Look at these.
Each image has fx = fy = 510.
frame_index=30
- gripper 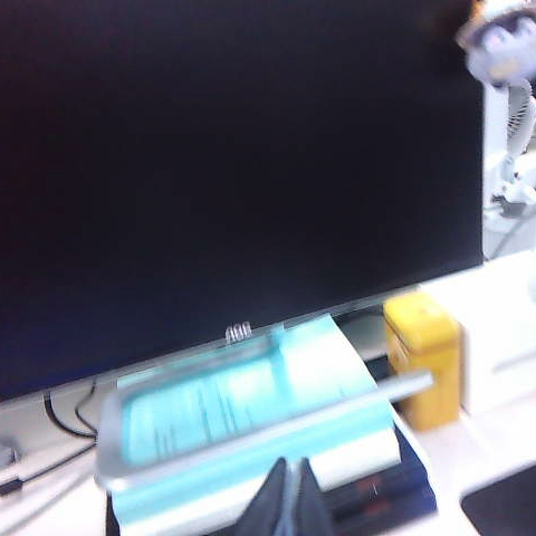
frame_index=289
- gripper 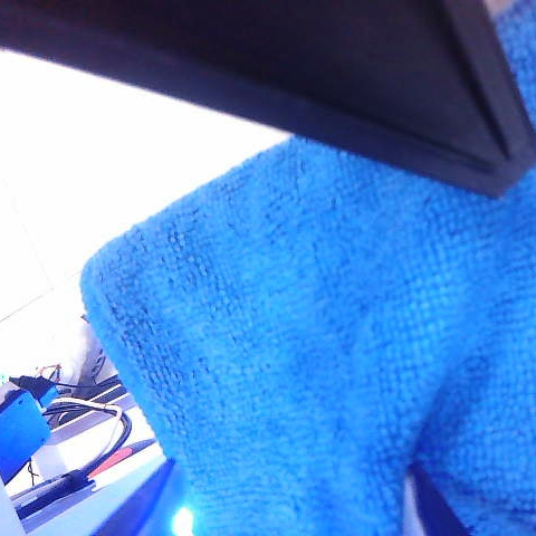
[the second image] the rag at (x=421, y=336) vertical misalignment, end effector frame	0.02 meters up
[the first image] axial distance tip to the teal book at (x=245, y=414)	0.29 meters
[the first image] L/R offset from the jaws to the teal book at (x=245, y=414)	0.09 meters to the left
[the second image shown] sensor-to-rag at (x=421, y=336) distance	0.10 meters
